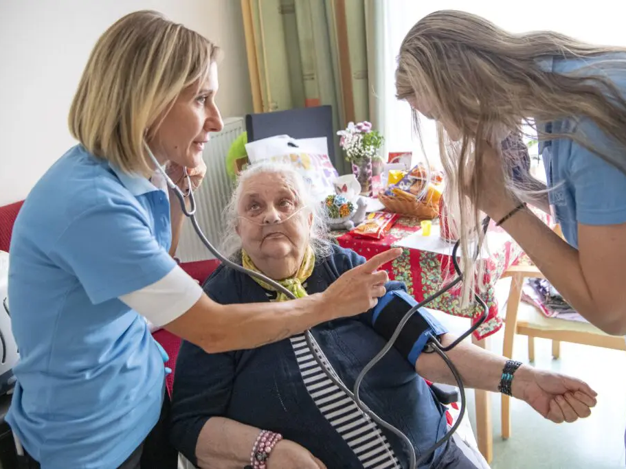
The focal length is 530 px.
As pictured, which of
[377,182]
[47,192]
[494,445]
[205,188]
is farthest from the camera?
[205,188]

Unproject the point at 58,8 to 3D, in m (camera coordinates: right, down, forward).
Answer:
(-1.04, -0.93, 2.16)

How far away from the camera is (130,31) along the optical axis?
87 centimetres

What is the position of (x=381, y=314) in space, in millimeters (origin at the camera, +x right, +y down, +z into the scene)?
(171, 198, 1315)

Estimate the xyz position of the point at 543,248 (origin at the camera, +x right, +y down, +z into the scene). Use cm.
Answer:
(40, 2, 91)

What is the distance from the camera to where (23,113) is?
201 cm

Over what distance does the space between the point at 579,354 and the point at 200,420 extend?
1.98m

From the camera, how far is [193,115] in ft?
3.04

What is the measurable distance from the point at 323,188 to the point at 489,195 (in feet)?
5.11

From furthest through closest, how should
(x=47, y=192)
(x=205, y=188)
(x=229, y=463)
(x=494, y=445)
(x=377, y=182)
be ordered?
(x=205, y=188) → (x=377, y=182) → (x=494, y=445) → (x=229, y=463) → (x=47, y=192)

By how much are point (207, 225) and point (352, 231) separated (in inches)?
52.5

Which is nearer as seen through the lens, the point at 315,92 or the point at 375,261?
the point at 375,261

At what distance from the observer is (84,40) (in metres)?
2.29

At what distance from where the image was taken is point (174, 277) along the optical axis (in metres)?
0.83

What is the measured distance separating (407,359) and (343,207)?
919mm

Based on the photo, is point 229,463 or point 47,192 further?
point 229,463

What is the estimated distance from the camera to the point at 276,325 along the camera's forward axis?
909mm

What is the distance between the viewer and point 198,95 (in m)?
0.94

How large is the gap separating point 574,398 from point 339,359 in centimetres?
50

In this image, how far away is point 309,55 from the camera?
10.5 ft

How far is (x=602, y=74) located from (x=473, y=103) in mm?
191

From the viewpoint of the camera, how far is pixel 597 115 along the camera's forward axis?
2.61 ft

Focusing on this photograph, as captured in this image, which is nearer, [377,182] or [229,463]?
[229,463]
